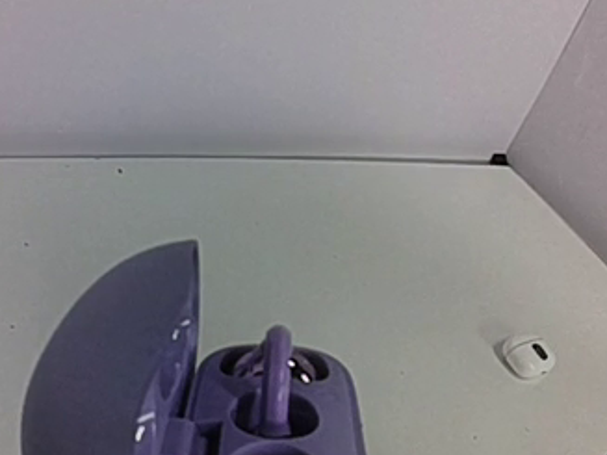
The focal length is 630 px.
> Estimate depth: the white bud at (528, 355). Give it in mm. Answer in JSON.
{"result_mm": 557}
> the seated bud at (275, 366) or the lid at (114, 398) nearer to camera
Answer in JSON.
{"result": "lid"}
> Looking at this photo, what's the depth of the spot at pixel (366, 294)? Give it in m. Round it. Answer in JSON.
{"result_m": 0.58}
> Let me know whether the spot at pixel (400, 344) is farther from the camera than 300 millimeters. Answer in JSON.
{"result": true}
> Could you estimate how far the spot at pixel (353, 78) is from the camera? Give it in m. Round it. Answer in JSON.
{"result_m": 0.73}
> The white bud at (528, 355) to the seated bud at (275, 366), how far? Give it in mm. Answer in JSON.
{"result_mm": 523}
